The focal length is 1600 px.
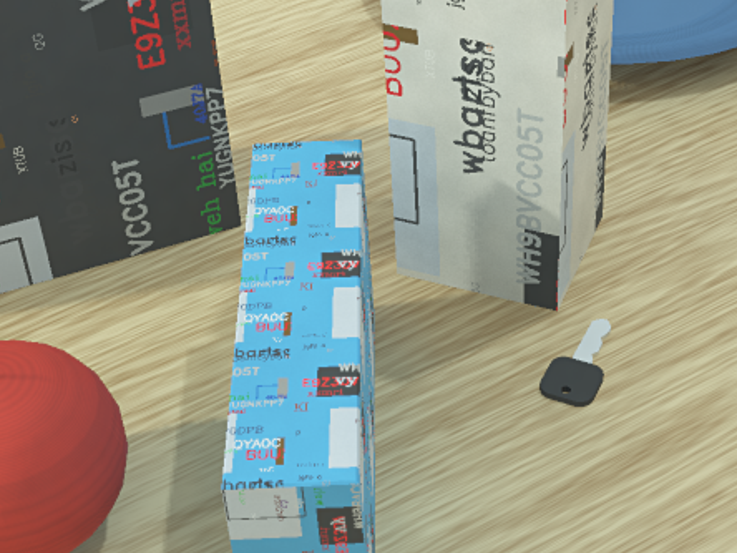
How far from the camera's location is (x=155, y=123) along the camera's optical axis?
67.1 cm

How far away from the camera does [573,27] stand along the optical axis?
1.923 feet

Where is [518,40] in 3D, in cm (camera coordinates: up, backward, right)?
(8.7, -58.7, 5.5)

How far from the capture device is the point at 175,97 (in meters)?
0.666

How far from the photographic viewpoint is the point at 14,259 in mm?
687

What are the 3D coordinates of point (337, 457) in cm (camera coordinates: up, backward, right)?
(-5.5, -48.9, -0.9)

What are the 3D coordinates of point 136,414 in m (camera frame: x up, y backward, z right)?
(-0.054, -0.637, -0.091)

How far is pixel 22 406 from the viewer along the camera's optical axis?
542mm

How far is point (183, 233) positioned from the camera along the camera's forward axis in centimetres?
71.1

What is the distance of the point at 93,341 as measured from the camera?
670mm

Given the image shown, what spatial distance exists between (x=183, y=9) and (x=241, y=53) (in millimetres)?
185

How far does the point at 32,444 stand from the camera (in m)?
0.537

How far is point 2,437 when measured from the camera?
53.6 centimetres

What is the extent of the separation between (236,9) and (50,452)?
0.379 metres
